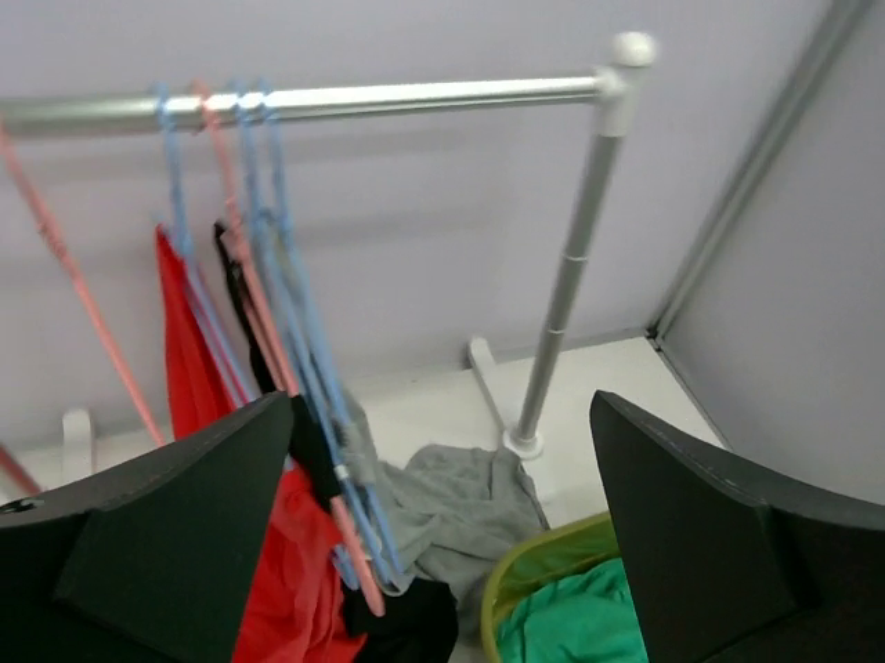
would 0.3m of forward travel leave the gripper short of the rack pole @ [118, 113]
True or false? False
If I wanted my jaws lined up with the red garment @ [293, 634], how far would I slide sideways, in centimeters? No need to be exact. Something like 13cm left.
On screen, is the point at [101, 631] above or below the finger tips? In the shot, the point at [101, 631] is below the finger tips.
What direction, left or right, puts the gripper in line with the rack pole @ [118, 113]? Confirmed: left.
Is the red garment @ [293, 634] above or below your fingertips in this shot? The red garment @ [293, 634] appears below the fingertips in the shot.
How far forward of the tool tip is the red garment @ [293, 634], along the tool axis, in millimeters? Around 15mm to go.
